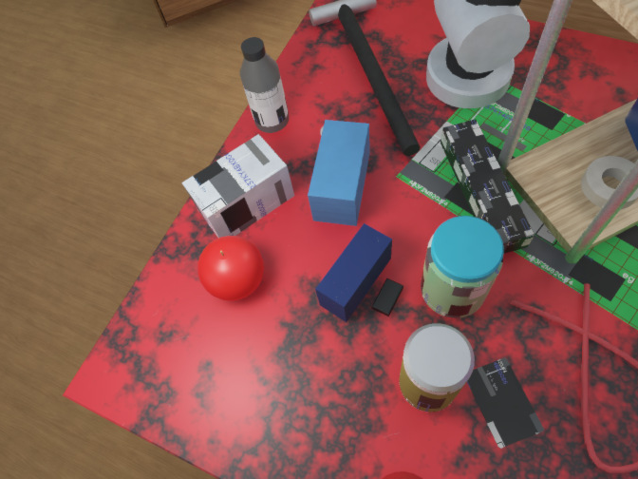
Question: Does the box @ x=340, y=172 appear closer to the camera than the jar @ x=460, y=266 in this picture? (yes/no)
Answer: No.

Question: The jar @ x=460, y=266 from the can @ x=435, y=367, distance?
Answer: It comes to 10.8 centimeters.

Question: How far is the point at x=624, y=354 away from the box @ x=340, y=172?
Answer: roughly 39.0 centimeters

Question: camera to the can @ x=435, y=367 distance pls
Answer: Looks like 49.4 centimeters.

Question: Guess how far the point at x=518, y=229 is from the lens.
Answer: Roughly 64.3 centimeters from the viewpoint.

